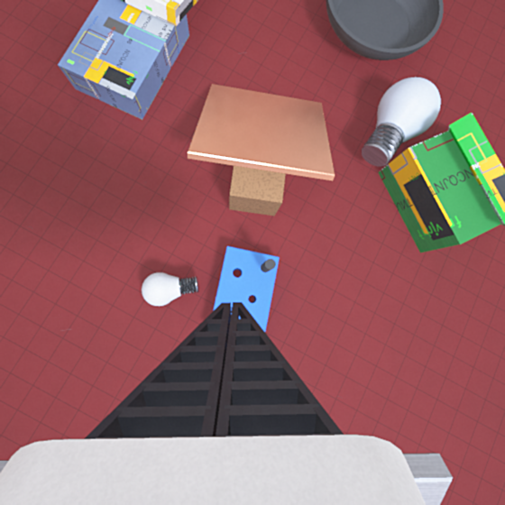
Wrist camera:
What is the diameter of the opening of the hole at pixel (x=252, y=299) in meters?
0.007
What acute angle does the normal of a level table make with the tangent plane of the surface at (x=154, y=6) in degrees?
14
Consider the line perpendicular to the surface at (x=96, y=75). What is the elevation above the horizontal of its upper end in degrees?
90
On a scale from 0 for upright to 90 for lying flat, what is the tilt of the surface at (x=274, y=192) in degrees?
90
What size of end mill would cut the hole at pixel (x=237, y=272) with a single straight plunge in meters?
0.008
